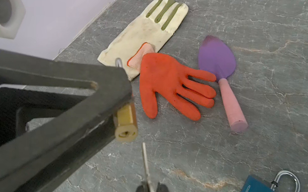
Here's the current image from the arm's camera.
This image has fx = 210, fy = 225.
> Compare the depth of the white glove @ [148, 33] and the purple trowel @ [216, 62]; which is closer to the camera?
Pretty sure it's the purple trowel.
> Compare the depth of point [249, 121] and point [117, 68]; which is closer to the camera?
Pretty sure it's point [117, 68].
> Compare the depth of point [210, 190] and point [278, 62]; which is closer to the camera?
Pretty sure it's point [210, 190].
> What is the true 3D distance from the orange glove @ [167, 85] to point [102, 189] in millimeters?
208 mm
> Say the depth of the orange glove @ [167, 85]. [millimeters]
Depth: 415 mm.
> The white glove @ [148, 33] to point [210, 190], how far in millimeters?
Roughly 354 mm in a straight line.
